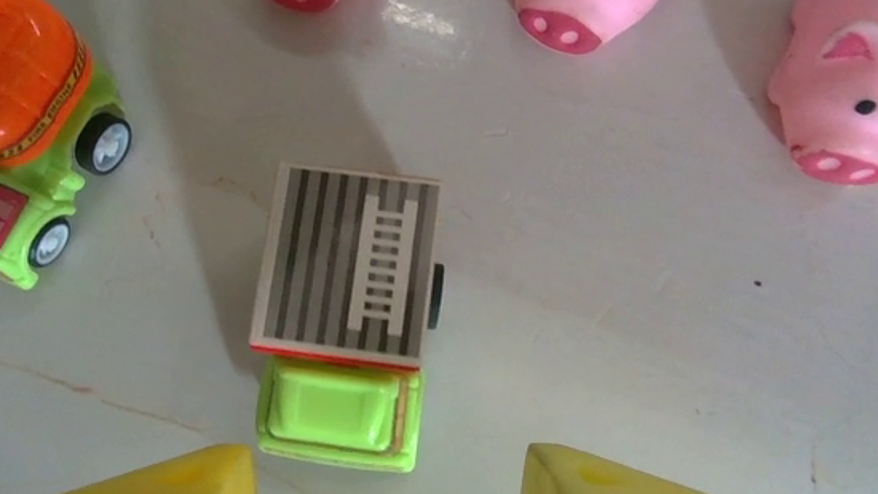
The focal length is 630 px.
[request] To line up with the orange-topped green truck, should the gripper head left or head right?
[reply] Left.
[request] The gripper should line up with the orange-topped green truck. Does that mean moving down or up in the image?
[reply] Up.
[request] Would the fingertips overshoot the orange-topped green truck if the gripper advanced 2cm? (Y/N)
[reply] N.
